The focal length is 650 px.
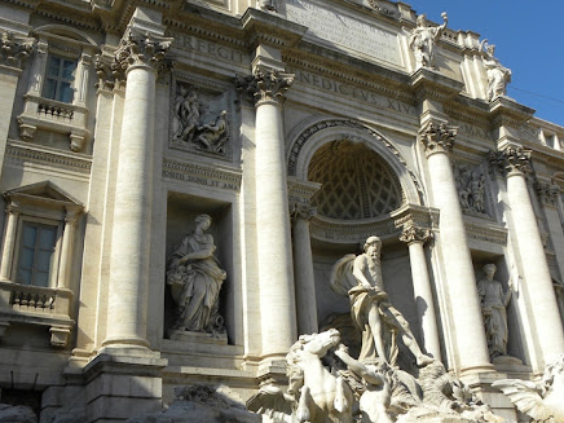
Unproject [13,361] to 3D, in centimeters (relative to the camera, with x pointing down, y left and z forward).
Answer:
(282, 506, 1221)

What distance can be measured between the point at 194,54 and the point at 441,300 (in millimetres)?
9289

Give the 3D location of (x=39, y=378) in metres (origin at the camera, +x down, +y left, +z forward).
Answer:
(3.16, 4.60, 12.32)

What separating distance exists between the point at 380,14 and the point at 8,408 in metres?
16.0

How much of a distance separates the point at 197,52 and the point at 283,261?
19.7ft

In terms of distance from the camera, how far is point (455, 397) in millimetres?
14527

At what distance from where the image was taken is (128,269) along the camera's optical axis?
12.9 m

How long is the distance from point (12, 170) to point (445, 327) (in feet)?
37.7

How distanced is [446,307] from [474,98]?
7554 mm

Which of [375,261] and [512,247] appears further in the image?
[512,247]

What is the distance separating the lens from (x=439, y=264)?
18.1 meters

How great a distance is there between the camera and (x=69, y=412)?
12060mm

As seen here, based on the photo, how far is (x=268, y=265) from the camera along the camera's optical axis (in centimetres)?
1463

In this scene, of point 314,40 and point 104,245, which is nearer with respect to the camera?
point 104,245

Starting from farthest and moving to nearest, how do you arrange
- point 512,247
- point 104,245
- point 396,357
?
point 512,247 > point 396,357 > point 104,245

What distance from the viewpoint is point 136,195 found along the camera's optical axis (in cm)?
1351

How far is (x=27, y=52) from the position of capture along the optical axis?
14892 millimetres

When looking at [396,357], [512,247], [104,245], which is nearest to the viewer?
[104,245]

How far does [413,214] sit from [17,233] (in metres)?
10.4

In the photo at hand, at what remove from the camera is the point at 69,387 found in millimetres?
12461

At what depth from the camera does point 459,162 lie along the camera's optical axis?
68.7ft

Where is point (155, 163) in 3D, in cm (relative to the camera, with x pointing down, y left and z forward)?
(-109, 287, 1465)

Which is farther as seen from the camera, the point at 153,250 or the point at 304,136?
the point at 304,136
